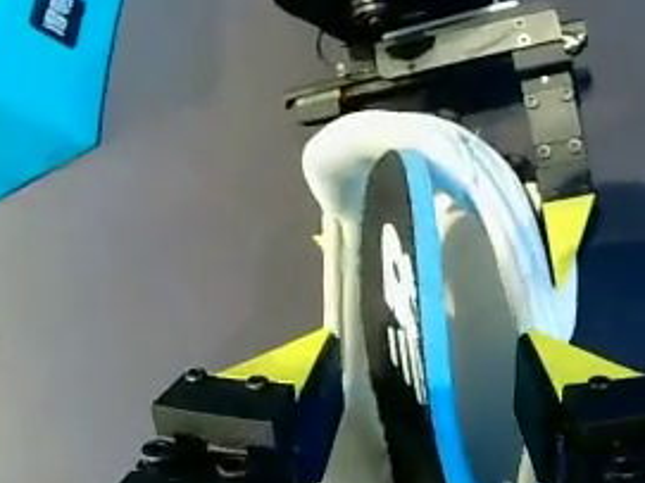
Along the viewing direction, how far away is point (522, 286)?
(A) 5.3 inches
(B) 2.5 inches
(A) 5.3 inches
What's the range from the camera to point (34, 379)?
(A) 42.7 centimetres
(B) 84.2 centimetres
(A) 42.7 centimetres
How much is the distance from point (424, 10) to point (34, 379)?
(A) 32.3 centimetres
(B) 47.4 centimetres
(B) 47.4 centimetres
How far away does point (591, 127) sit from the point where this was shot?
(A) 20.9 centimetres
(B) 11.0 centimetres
(A) 20.9 centimetres
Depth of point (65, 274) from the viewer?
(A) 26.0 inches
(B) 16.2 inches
(B) 16.2 inches
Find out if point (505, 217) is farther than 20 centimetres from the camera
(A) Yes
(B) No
(B) No
